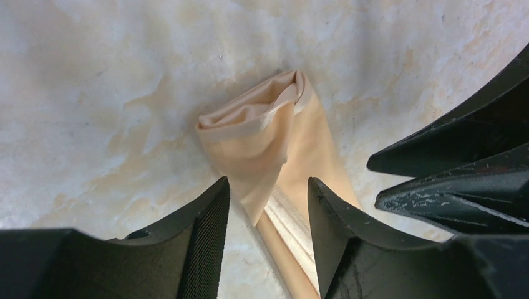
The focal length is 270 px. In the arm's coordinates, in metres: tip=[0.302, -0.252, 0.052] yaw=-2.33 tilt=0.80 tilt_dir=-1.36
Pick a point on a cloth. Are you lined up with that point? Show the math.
Cloth: pixel (265, 137)
Spot straight below the gripper: (259, 178)
Offset right in the image ≈ -0.001 m
Offset up in the image ≈ 0.026 m
Image right, in the arm's axes = (cos(yaw), sin(yaw)) = (cos(-2.33), sin(-2.33)) = (-0.688, -0.725)
Image up, in the arm's axes = (-sin(yaw), cos(yaw)) = (0.725, -0.688)
Move = offset right · image right + offset up · image up = -0.001 · (-0.688, -0.725) + 0.026 · (0.725, -0.688) = (0.020, -0.017) m
Target = tip + move = (0.302, -0.252) + (0.020, -0.017) = (0.322, -0.269) m
Distance to move = √(0.020² + (-0.017)²) = 0.026 m
Lined up (within 0.02 m)? 0.026 ≥ 0.02, so no
